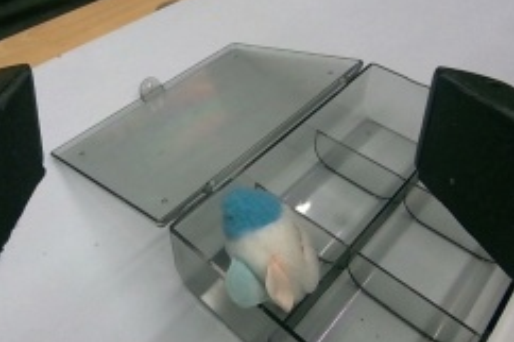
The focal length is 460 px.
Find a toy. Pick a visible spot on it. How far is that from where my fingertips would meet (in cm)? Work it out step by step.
Where the fingertips would meet: pixel (236, 118), depth ~ 11.2 cm
Toy: pixel (275, 266), depth ~ 18.7 cm
Forward = object depth - fingertip depth = 18.7 - 11.2 = 7.5 cm
Right of the fingertips ~ 2.2 cm
Down from the fingertips ~ 6.1 cm
Distance = sqrt(forward**2 + right**2 + down**2) = sqrt(7.5**2 + 2.2**2 + 6.1**2) = 9.9 cm
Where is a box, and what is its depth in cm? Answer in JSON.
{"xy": [294, 124], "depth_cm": 26.8}
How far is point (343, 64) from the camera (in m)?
0.316
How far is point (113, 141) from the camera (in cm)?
31.8
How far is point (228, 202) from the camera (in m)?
0.209
